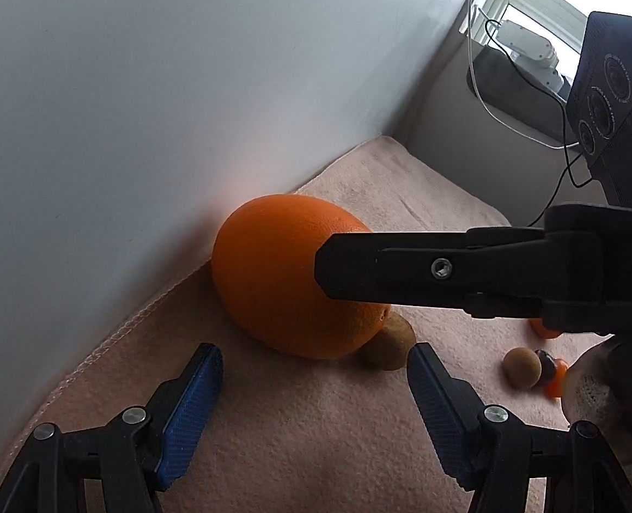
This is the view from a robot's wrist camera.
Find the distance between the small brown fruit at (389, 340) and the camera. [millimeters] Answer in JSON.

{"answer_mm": 137}

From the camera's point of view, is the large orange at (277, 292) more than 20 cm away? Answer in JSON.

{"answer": false}

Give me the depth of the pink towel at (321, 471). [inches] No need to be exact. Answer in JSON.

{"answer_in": 4}

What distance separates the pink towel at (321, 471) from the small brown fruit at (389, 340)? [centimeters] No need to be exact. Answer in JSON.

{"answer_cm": 6}

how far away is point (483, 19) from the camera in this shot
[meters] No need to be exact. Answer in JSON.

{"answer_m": 0.43}

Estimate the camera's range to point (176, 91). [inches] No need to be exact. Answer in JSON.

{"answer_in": 3}

